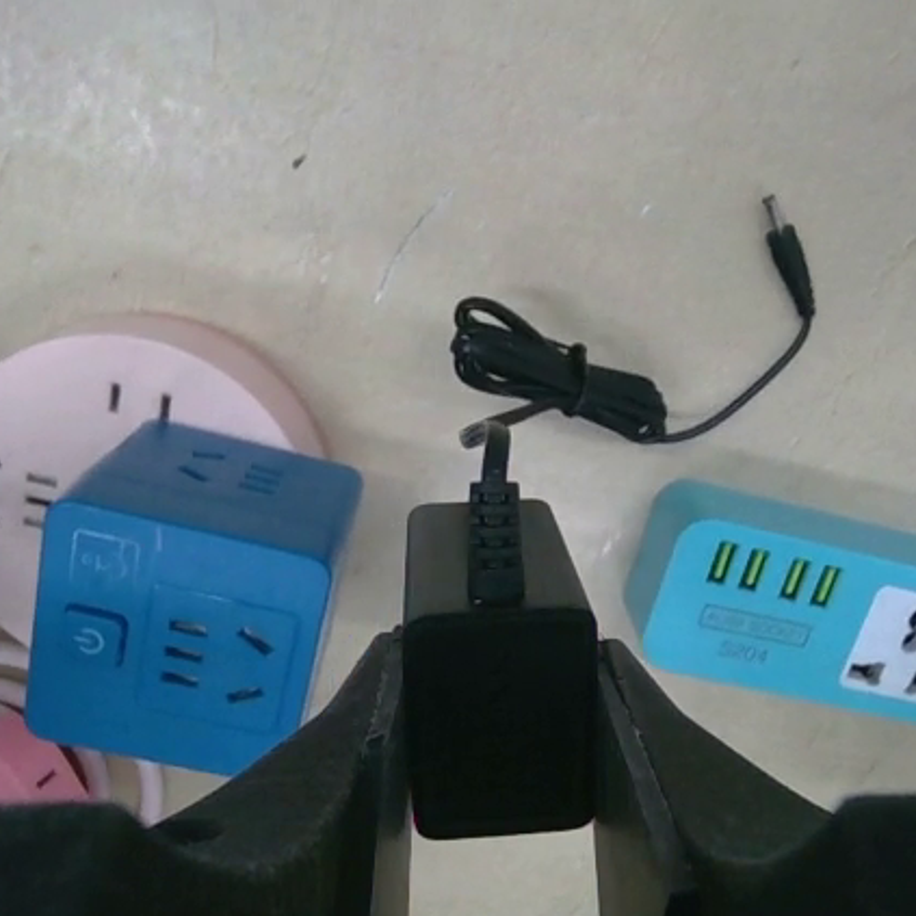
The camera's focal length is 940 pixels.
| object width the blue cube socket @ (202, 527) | 5.9 centimeters |
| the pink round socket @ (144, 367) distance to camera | 23.7 centimeters |
